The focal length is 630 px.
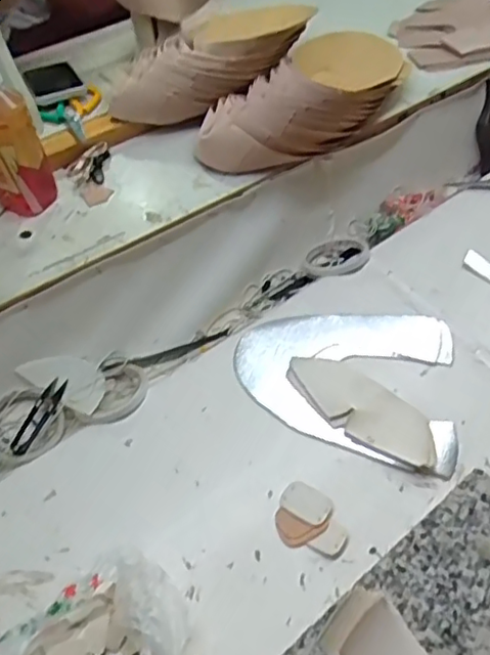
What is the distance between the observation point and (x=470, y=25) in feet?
3.387

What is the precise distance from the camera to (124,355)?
0.798m

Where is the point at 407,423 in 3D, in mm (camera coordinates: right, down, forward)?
(179, 105, 705)

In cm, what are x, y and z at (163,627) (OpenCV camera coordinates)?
(-6.8, 25.0, 53.6)

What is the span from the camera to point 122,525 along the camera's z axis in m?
0.642

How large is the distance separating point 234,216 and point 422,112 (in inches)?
13.82

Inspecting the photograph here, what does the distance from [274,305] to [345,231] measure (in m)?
0.183

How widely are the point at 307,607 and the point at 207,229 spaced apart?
18.02 inches

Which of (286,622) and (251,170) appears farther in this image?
(251,170)

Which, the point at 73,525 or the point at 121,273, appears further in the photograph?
the point at 121,273

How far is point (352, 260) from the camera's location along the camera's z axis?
0.875 meters

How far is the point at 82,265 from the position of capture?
2.452 ft

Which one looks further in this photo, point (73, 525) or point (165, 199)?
point (165, 199)

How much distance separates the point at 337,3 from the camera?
1.324 meters

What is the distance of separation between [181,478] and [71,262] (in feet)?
0.933

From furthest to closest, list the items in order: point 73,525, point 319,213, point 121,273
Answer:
point 319,213 > point 121,273 > point 73,525

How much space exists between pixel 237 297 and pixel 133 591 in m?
0.415

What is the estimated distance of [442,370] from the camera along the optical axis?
2.464ft

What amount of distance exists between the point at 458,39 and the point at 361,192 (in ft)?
1.073

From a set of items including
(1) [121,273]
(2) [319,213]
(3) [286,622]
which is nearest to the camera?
(3) [286,622]

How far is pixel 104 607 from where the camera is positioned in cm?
58.0

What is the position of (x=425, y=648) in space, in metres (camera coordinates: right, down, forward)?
(0.151, 0.269, 0.543)

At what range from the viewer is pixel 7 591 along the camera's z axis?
0.607m
